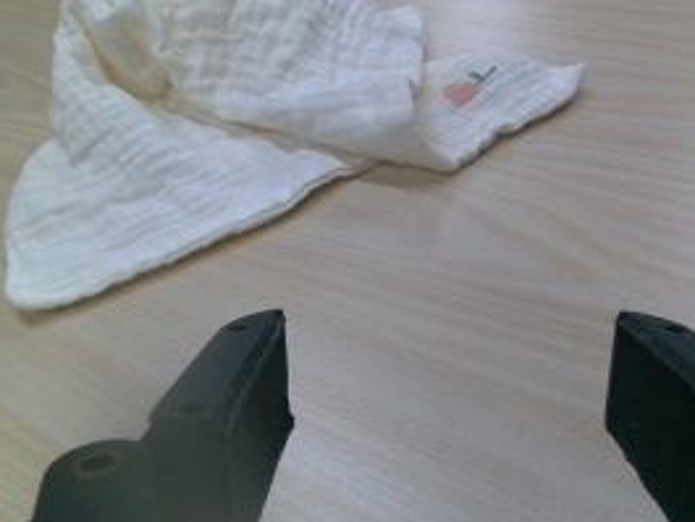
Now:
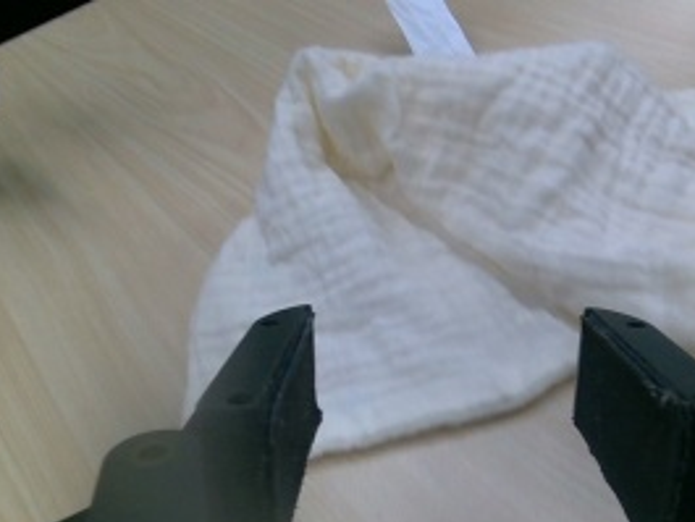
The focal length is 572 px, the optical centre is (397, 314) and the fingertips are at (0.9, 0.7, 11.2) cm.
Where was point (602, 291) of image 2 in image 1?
[333, 114]
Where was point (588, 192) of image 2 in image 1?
[318, 61]
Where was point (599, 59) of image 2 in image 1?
out of view
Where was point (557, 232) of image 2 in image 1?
[297, 87]
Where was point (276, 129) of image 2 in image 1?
[57, 56]
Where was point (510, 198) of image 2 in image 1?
[259, 73]
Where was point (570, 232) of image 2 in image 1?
[306, 84]
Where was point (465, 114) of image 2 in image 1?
[215, 20]
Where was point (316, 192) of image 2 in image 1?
[101, 97]
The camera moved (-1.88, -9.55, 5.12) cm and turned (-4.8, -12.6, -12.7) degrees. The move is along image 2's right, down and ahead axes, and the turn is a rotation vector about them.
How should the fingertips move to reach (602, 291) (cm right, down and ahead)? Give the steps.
Same point in image 1: (333, 114)
Lens distortion: small
Without the rotation = (333, 114) rotated by (4.8, 12.6, 12.7) degrees = (511, 61)
Parallax in y = 61 - 291 = -230 px
Pixels from centre = 61 - 314 = -253 px
Depth = (focal length * move down - pixels from centre * move ahead) / parallax = (572 * (-9.55) - (-253) * 5.12) / (-230) = (-5462.6 - (-1295.36)) / (-230) = -4167.24 / (-230) = 18.1 cm
Right of the camera = (x - centre x) * depth / focal length = (602 - 397) * 18.1 / 572 = 6.5 cm
Down from the camera = (y - centre y) * depth / focal length = (291 - 314) * 18.1 / 572 = -0.7 cm
From the fingertips = (right, down, depth) - fingertips = (6.5, -0.7, 18.1) - (0.9, 0.7, 11.2) = (5.6, -1.4, 6.9) cm
Between the fingers? no
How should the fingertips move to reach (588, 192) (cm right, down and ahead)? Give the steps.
Same point in image 1: (318, 61)
Lens distortion: small
Without the rotation = (318, 61) rotated by (4.8, 12.6, 12.7) degrees = (509, 3)
Parallax in y = 3 - 192 = -189 px
Pixels from centre = 3 - 314 = -311 px
Depth = (focal length * move down - pixels from centre * move ahead) / parallax = (572 * (-9.55) - (-311) * 5.12) / (-189) = (-5462.6 - (-1592.32)) / (-189) = -3870.28 / (-189) = 20.5 cm
Right of the camera = (x - centre x) * depth / focal length = (588 - 397) * 20.5 / 572 = 6.8 cm
Down from the camera = (y - centre y) * depth / focal length = (192 - 314) * 20.5 / 572 = -4.4 cm
From the fingertips = (right, down, depth) - fingertips = (6.8, -4.4, 20.5) - (0.9, 0.7, 11.2) = (5.9, -5.1, 9.3) cm
Between the fingers? no
